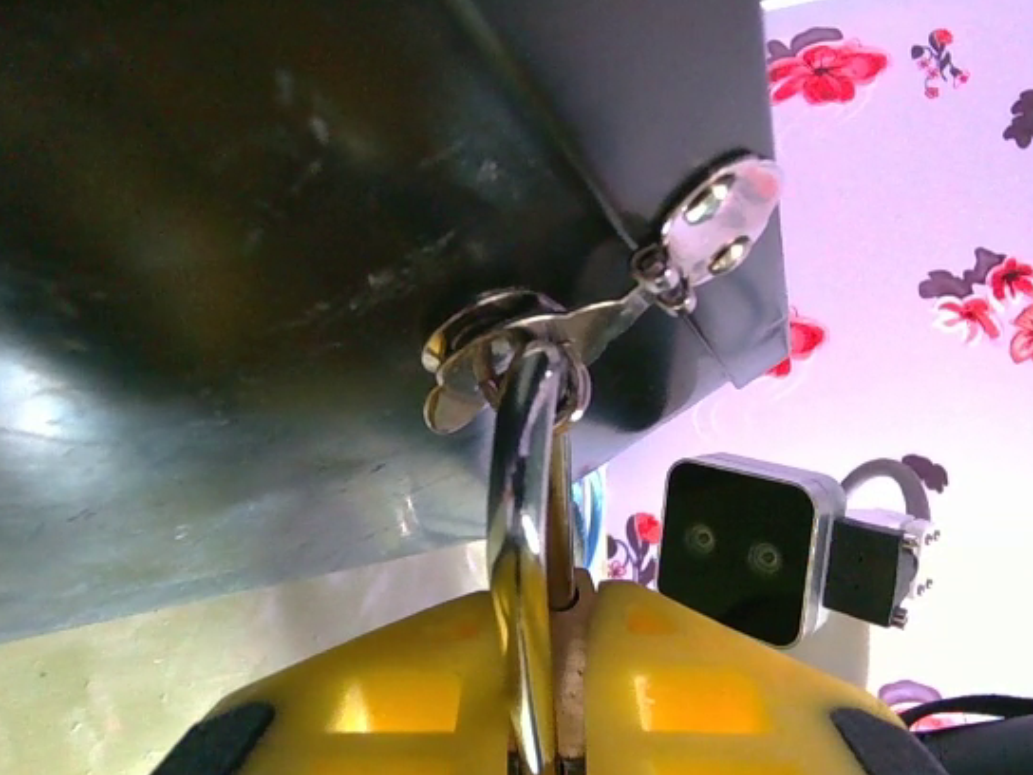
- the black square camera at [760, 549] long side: 65 mm
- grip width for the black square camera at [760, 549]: 42 mm
